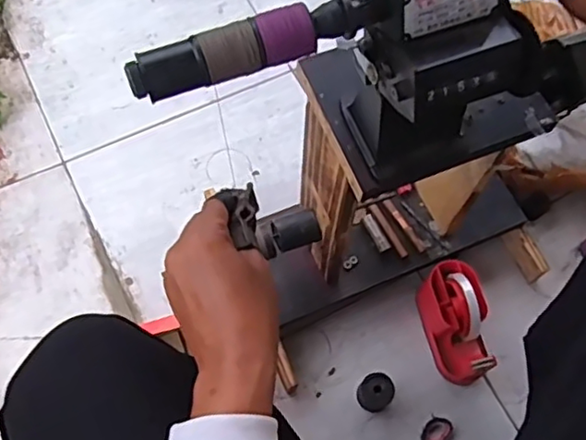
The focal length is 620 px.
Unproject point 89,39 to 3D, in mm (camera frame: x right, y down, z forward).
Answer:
(-347, -308, 1062)

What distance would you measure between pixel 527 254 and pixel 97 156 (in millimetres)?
668

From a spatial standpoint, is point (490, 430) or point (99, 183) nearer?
point (490, 430)

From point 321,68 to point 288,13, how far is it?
0.181 meters

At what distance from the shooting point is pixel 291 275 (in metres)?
0.809

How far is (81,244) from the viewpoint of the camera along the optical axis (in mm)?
913

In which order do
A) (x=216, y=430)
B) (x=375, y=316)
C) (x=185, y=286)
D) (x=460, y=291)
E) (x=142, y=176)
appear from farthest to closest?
(x=142, y=176) → (x=375, y=316) → (x=460, y=291) → (x=185, y=286) → (x=216, y=430)

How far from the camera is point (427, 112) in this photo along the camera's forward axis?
19.96 inches

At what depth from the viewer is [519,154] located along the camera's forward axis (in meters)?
0.892

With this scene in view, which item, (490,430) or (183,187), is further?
(183,187)

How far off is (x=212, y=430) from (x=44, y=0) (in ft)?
3.081

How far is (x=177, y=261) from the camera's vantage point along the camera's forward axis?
458mm

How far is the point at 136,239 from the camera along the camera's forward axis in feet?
3.013

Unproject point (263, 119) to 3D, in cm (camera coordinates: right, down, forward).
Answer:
(-4.8, -16.2, 100.1)

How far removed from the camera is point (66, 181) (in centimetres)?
95.2

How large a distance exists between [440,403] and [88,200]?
1.933ft

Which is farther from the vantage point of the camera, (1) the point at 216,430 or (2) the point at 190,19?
(2) the point at 190,19

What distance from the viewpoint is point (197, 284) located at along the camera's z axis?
0.448m

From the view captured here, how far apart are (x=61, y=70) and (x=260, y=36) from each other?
0.768 m

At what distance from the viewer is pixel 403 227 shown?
0.854 m

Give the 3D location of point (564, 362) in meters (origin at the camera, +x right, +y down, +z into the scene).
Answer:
(0.260, 0.137, 0.589)

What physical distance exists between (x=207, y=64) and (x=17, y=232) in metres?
0.656

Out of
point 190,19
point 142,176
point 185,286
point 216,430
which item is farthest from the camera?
point 190,19
